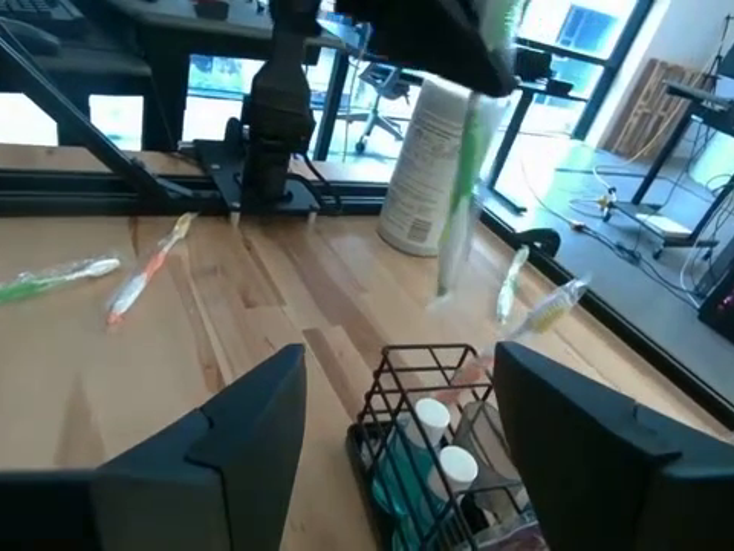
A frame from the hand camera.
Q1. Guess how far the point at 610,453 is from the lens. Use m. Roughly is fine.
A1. 0.07 metres

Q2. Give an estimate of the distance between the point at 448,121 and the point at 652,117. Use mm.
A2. 5325 millimetres

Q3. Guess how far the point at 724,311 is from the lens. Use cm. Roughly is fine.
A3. 263 centimetres

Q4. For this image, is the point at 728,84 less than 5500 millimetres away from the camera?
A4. Yes

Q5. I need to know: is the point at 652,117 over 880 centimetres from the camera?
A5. No

